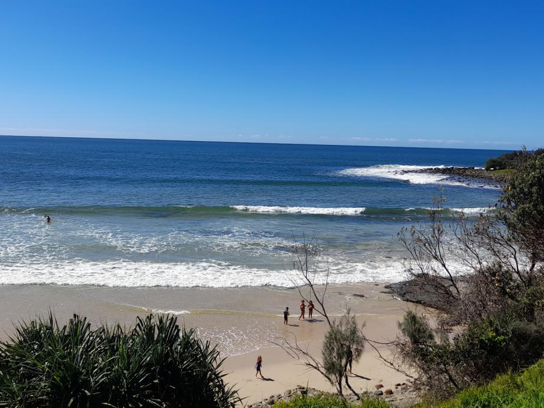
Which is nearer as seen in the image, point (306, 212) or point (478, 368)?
point (478, 368)

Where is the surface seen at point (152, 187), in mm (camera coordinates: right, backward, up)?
(-14136, -49044, 1883)

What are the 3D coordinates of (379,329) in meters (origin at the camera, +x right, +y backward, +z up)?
(3.91, -15.27, -4.57)

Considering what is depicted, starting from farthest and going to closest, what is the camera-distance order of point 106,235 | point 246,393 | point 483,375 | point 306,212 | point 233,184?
point 233,184 > point 306,212 > point 106,235 > point 246,393 > point 483,375

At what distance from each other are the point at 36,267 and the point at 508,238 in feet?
67.3

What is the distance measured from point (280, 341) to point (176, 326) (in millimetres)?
7506

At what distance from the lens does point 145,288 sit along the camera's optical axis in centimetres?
1846

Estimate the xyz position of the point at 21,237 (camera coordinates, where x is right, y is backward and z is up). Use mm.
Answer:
(-15742, -25704, -2131)

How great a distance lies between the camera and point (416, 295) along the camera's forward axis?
59.0ft

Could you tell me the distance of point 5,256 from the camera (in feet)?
72.6

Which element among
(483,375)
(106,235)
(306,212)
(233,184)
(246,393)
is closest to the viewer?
(483,375)

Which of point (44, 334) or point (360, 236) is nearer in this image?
point (44, 334)

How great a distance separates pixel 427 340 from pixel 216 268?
43.7 feet

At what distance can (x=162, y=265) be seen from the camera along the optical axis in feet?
70.2

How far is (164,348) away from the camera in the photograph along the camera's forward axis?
7.02 metres

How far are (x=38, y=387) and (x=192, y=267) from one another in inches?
604

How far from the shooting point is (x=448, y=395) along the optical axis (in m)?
8.17

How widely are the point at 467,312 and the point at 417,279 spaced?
310 centimetres

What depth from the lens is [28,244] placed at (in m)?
24.3

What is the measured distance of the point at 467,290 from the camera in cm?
1241

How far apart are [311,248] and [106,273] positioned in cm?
1065

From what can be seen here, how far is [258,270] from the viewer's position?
2114 centimetres

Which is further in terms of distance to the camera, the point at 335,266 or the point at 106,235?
the point at 106,235
